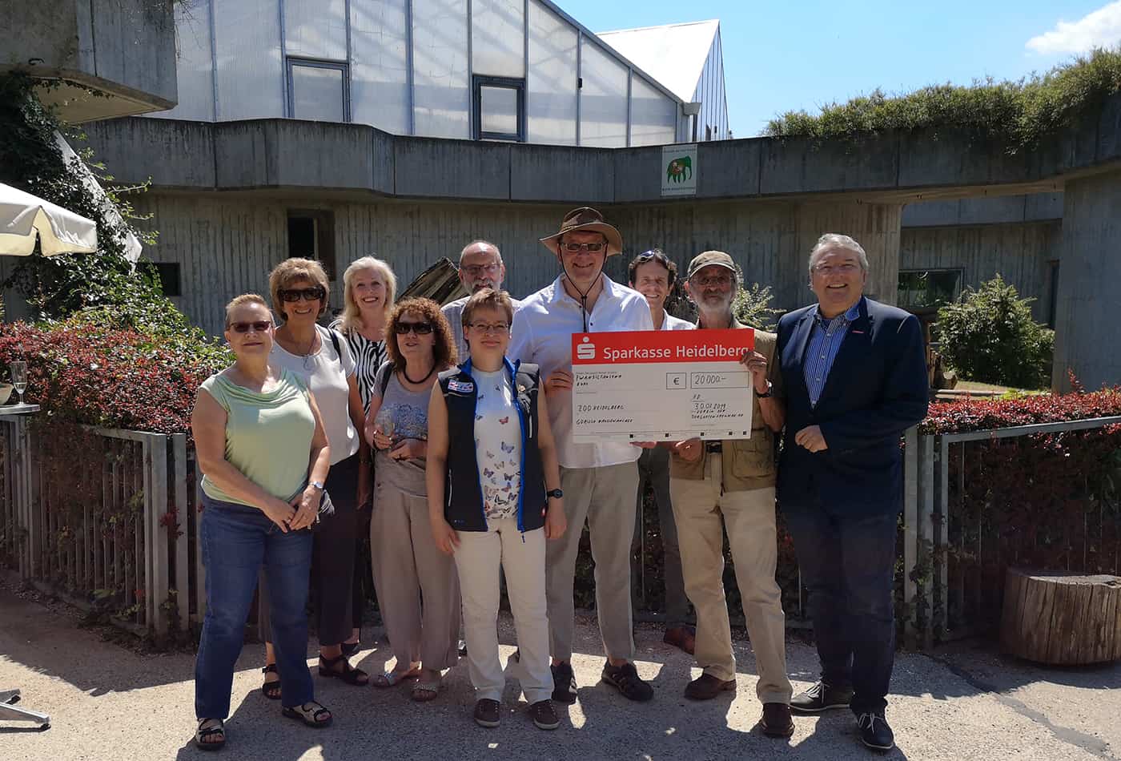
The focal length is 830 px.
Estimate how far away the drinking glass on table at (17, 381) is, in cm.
545.7
